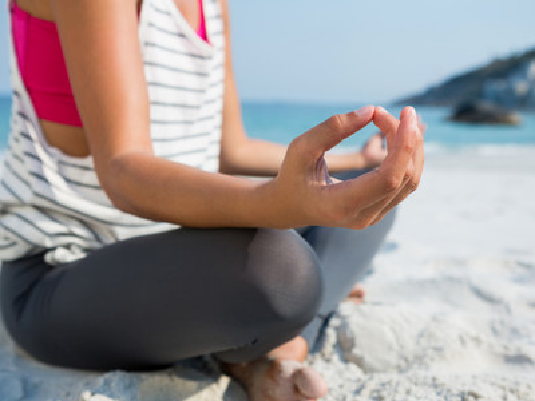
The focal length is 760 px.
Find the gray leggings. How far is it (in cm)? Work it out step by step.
Location: (183, 296)
Edges: (4, 322), (368, 266)
Apparent size = sqrt((368 - 4)**2 + (322 - 266)**2) = 368 px
True size ~ 45.0 cm
Depth = focal length * true size / apparent size = 760 * 45.0 / 368 = 92.9 cm
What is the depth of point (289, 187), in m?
0.741
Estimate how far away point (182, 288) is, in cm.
89.9
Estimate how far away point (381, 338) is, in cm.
116.1
